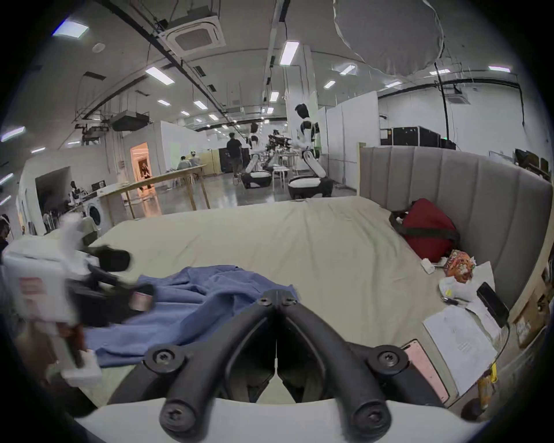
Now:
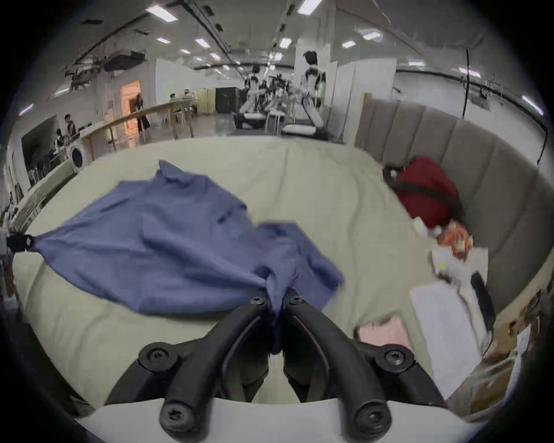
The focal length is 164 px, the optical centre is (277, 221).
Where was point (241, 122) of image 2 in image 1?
[249, 182]
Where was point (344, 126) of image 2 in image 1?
[345, 171]
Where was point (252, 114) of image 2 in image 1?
[258, 173]
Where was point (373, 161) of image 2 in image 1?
[379, 209]
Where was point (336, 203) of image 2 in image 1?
[357, 263]
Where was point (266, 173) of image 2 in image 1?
[294, 246]
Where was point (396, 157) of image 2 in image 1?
[398, 202]
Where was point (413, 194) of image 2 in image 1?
[418, 236]
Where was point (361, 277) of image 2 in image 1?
[385, 319]
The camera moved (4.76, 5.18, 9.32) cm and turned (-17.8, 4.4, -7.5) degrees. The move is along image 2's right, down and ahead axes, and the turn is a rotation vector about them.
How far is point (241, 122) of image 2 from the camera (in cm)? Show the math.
In image 1: (249, 182)
Lens distortion: too large to triangulate
Depth by eye ~ 306.5 cm
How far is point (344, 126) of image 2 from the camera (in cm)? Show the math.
In image 1: (345, 171)
Lens distortion: too large to triangulate
Depth by eye ~ 262.4 cm
